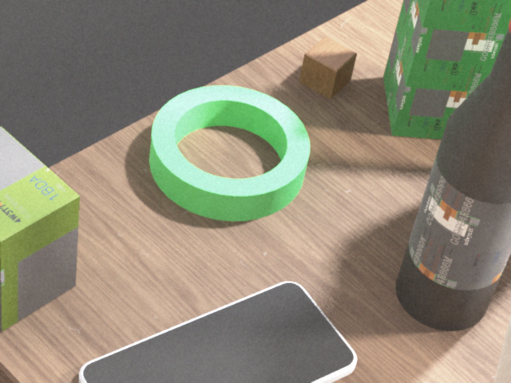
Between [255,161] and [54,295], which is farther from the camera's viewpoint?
[255,161]

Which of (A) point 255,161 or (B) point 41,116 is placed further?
(B) point 41,116

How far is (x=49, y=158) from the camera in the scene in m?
1.843

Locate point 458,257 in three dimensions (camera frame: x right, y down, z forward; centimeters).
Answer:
(11.9, 3.8, 75.6)

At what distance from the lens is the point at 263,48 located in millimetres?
2076

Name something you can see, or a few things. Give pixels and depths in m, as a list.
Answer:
- phone (237,346): 0.764 m
- cube (327,67): 0.924 m

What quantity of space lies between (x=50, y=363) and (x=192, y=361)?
82 mm

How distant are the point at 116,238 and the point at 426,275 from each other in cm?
19.7

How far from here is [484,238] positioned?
74.2 centimetres

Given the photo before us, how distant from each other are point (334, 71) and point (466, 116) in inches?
8.92

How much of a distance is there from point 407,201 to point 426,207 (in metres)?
0.121

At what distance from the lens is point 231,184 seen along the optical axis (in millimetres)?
834

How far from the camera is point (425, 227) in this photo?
763 millimetres

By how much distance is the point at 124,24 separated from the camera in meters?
2.073

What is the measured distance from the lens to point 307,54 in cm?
93.0

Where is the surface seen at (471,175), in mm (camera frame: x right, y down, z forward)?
(119, -9, 713)

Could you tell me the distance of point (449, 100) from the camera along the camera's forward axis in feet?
2.950

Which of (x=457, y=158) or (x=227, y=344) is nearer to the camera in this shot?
(x=457, y=158)
